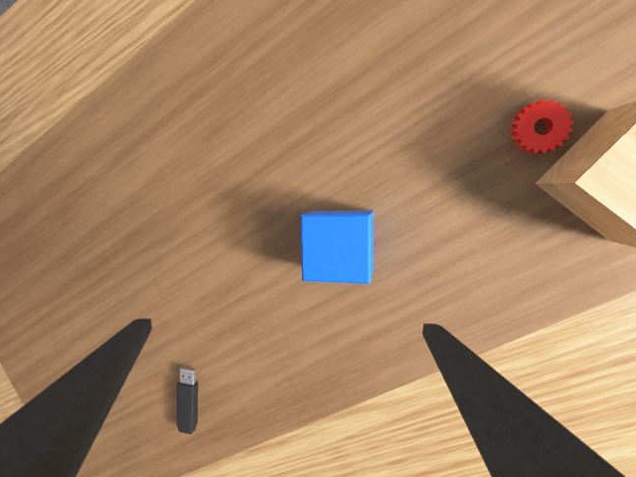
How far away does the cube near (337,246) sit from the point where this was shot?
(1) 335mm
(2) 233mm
2
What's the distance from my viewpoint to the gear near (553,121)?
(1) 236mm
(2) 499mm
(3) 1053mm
1
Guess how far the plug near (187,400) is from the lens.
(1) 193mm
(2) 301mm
2
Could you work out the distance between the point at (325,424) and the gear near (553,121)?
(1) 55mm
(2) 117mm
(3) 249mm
3
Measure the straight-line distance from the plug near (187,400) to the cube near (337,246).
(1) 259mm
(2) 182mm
2
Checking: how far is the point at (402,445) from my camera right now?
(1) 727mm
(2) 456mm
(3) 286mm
3
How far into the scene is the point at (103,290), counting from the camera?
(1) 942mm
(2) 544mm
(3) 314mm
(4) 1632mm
3
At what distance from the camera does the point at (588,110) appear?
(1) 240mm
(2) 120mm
1
